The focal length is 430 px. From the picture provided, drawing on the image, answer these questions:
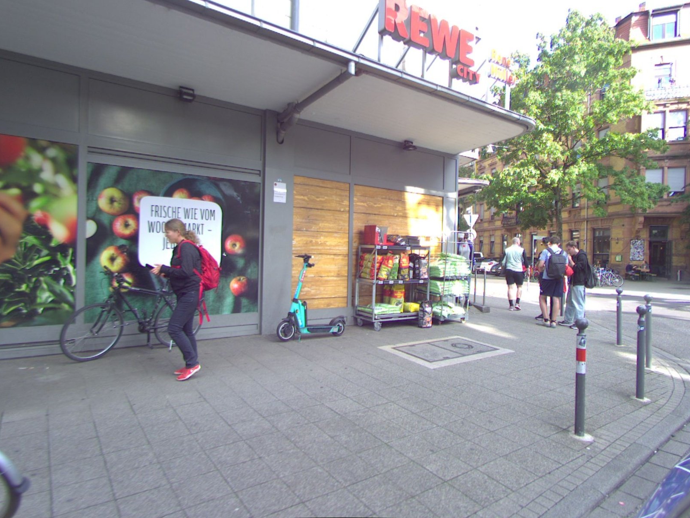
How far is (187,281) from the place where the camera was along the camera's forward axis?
445cm

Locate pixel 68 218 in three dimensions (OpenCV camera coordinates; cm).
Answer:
(-337, -47, 522)

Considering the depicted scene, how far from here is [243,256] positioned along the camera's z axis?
6489 millimetres

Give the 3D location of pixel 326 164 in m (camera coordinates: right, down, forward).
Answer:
(-0.31, -1.55, 7.30)

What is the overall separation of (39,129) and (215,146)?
2079 millimetres

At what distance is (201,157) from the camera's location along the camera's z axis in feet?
20.0

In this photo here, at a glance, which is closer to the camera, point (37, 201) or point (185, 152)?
point (37, 201)

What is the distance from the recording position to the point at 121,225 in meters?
5.57

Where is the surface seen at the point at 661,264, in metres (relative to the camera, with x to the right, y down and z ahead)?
(23.75, 0.39, 32.09)

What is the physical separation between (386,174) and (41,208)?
17.7 ft

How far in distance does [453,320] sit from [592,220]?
3057cm

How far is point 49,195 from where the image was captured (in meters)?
5.09

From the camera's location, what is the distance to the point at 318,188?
7244 mm

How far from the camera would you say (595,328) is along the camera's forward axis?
27.8ft

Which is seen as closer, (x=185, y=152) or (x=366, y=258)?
(x=185, y=152)

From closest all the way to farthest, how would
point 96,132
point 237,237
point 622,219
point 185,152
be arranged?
point 96,132 < point 185,152 < point 237,237 < point 622,219

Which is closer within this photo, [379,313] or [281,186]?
[281,186]

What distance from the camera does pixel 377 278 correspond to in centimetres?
733

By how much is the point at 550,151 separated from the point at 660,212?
920 cm

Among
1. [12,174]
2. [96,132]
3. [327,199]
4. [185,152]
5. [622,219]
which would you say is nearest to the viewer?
[12,174]

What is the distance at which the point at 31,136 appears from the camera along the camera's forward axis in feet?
16.2

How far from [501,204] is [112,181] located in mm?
31667

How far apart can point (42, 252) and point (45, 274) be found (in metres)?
0.26
